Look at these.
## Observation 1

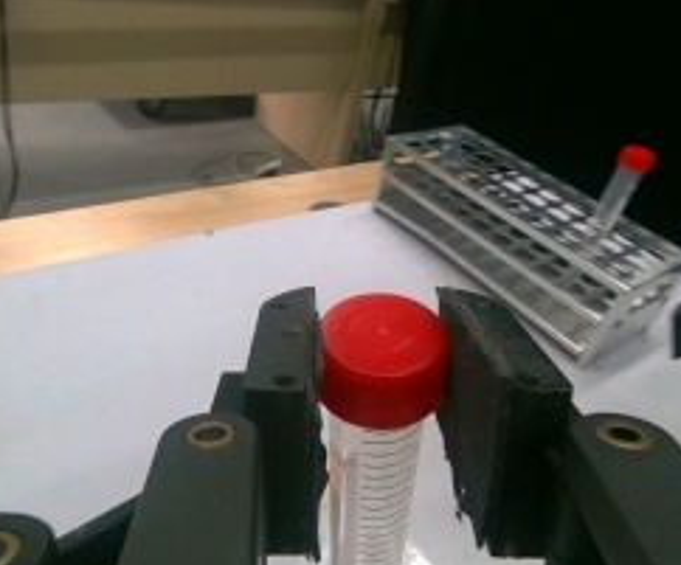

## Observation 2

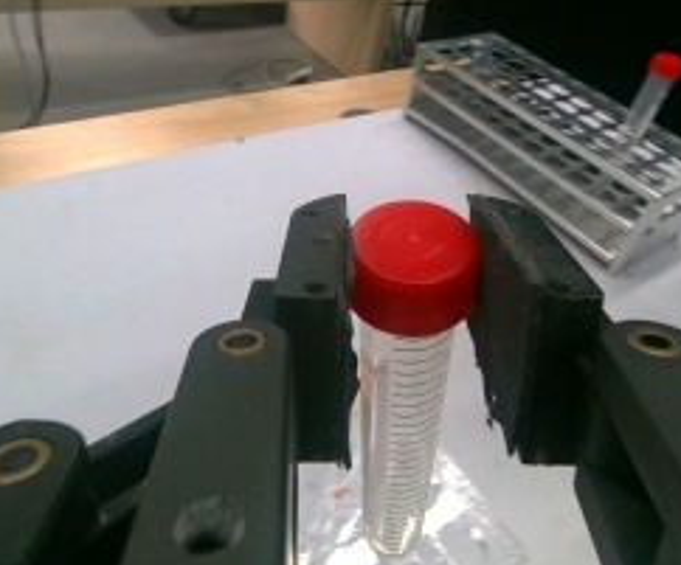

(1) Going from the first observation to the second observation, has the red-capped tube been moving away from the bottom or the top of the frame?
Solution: the bottom
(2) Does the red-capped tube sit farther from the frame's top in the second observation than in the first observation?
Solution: no
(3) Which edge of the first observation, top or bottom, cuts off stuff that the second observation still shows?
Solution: bottom
